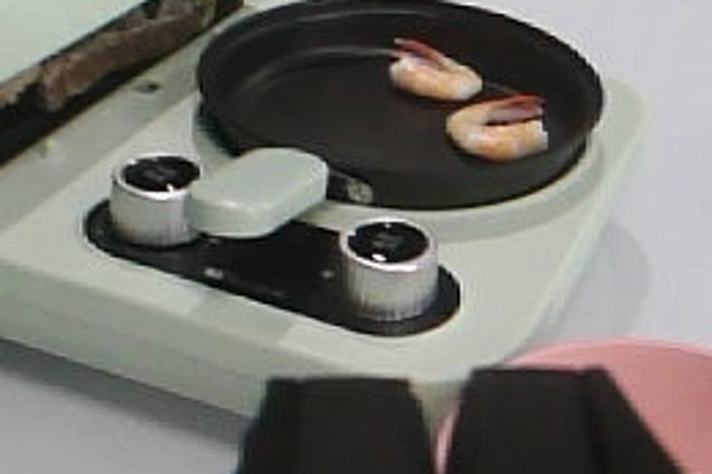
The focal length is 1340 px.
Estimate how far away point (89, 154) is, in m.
0.50
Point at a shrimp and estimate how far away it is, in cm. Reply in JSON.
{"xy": [491, 130], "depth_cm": 53.7}
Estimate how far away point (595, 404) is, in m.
0.10
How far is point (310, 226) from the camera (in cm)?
46.4
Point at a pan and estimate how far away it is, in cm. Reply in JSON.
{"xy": [297, 80], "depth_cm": 57.8}
